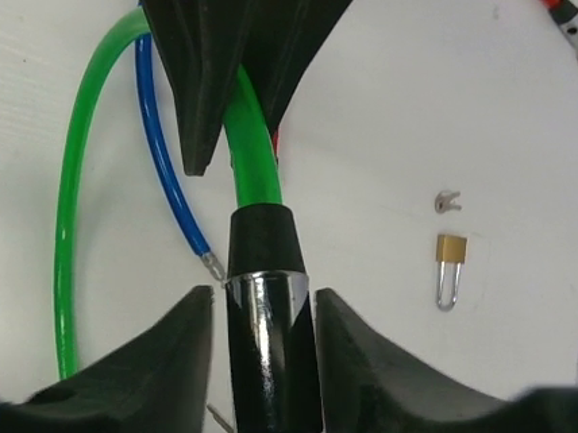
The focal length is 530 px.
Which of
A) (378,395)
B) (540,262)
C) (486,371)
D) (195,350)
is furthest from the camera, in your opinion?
(540,262)

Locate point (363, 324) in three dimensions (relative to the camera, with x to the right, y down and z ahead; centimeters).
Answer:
(1.6, 2.3, 11.1)

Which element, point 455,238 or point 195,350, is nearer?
point 195,350

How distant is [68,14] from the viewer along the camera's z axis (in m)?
0.363

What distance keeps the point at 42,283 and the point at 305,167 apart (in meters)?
0.225

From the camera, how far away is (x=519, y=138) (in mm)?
578

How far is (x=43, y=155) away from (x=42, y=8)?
0.101m

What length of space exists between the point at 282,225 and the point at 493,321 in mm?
477

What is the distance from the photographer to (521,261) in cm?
57.3

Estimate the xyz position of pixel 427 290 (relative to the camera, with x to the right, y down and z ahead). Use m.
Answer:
(0.132, 0.071, 0.508)

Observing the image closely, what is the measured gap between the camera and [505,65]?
57.4 centimetres

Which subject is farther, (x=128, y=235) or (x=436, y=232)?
(x=436, y=232)

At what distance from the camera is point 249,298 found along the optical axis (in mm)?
126

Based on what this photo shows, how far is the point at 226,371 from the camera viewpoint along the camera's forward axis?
1.340 ft

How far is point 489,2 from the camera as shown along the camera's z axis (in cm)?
56.6

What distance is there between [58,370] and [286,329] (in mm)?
291

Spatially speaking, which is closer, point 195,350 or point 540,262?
point 195,350

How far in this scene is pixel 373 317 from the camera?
47.7 cm

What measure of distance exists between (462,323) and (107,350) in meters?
0.343

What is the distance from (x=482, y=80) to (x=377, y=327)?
279 millimetres

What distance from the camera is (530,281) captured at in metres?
0.578

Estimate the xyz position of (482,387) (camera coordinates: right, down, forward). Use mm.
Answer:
(197, 175, 538)

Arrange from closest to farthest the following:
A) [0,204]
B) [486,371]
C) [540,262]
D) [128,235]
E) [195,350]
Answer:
[195,350] < [0,204] < [128,235] < [486,371] < [540,262]
